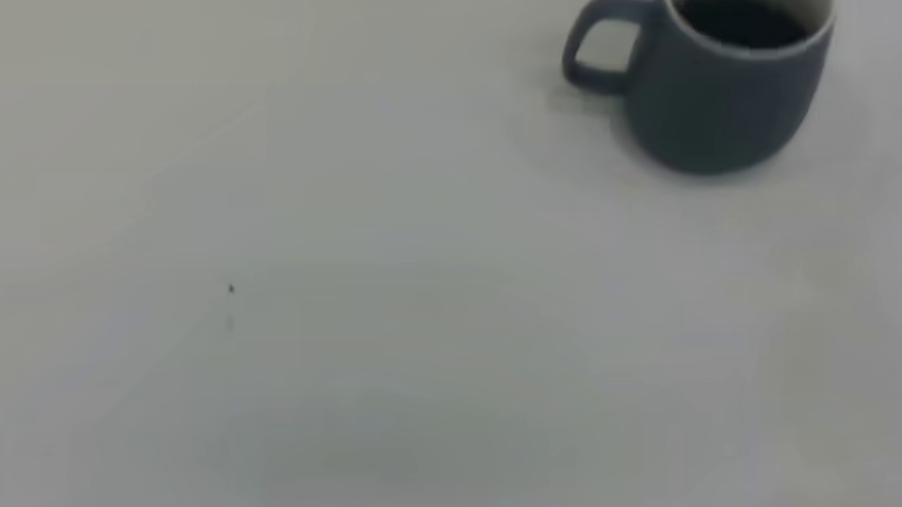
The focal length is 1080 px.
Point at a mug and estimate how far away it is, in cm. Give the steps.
Position in the image: (709, 77)
Endpoints: (566, 77), (819, 77)
Size in pixels = 819 - 566 = 253 px
Actual size ≈ 12.7 cm
Depth = focal length × actual size / size in pixels = 1080 × 12.7 / 253 = 54.2 cm
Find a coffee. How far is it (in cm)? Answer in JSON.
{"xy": [743, 20], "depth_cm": 56.8}
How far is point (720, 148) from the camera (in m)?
0.555
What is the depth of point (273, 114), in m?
0.611
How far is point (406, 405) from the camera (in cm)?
53.0
